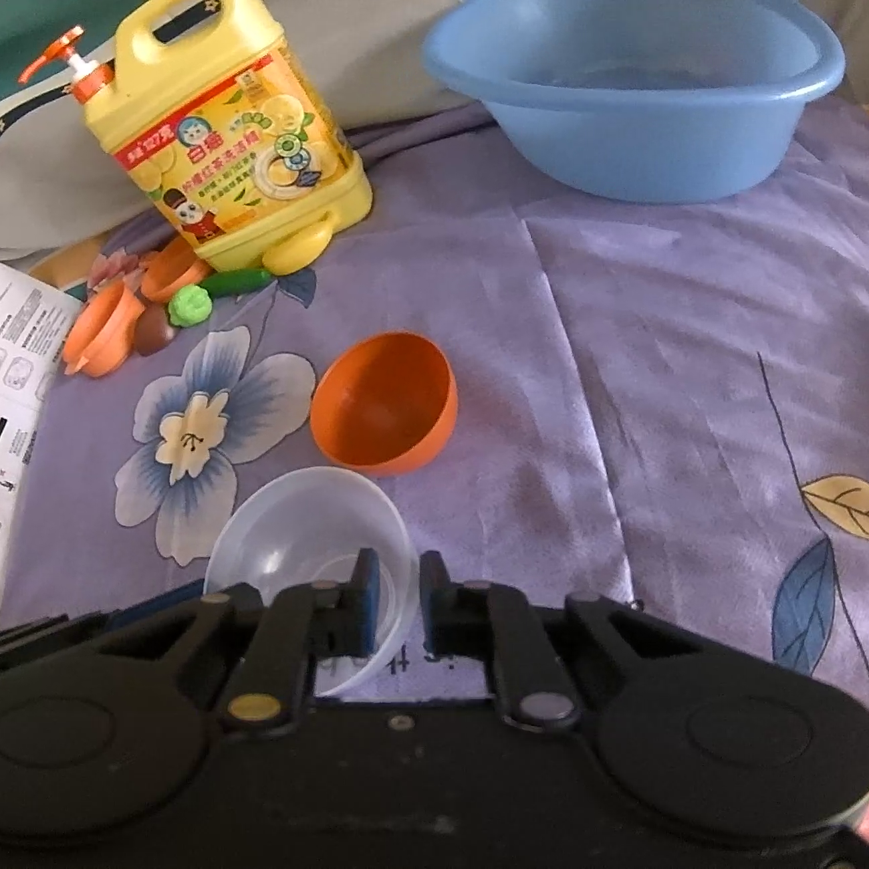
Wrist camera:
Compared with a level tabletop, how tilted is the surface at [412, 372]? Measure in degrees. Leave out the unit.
51

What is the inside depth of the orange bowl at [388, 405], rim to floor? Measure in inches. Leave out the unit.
1.0

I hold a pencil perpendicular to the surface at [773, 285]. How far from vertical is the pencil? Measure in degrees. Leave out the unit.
0

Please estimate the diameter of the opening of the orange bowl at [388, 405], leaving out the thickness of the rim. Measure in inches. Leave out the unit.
2.4

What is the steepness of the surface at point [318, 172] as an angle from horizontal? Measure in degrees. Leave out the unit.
88

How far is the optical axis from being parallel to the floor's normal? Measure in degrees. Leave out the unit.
35

